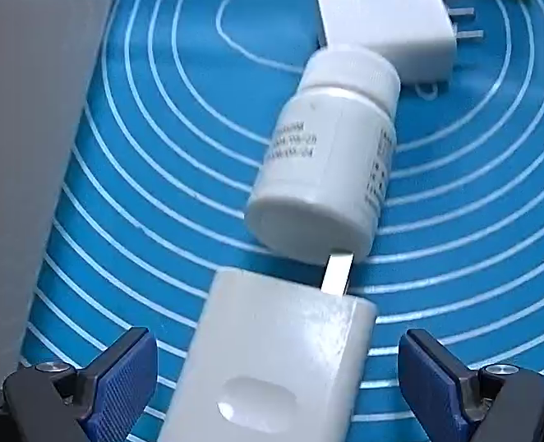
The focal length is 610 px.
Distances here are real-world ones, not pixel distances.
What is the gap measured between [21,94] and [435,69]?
0.452 ft

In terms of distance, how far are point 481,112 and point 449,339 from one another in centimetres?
8.6

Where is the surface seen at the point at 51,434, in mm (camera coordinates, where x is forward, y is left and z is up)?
(76, 30, -29)

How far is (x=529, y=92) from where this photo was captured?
0.21 m

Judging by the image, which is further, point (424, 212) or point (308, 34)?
point (308, 34)

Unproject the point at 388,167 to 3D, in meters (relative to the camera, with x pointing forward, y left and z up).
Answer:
(0.176, -0.034, 0.016)

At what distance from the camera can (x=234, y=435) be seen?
134mm

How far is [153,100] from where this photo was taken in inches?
8.84

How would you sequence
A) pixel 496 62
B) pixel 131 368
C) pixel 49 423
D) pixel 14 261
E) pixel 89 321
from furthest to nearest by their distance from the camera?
pixel 496 62, pixel 89 321, pixel 14 261, pixel 131 368, pixel 49 423

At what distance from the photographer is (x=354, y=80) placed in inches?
7.11

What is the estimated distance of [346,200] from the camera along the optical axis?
0.526 ft

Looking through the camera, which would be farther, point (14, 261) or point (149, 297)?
point (149, 297)

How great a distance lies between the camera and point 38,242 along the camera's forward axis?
182 mm

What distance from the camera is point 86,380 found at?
10.2cm

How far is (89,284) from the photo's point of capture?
192 millimetres

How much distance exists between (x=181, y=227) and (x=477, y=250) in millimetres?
95

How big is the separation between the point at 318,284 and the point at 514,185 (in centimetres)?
7.5

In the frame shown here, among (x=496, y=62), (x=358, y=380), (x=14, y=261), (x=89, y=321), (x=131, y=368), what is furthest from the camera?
(x=496, y=62)

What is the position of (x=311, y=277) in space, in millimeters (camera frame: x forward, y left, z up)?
(186, -12, -17)

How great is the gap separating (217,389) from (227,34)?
149 mm

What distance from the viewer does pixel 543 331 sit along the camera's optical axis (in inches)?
6.76

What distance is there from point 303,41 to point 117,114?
0.252 ft

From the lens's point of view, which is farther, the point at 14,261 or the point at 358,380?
the point at 14,261
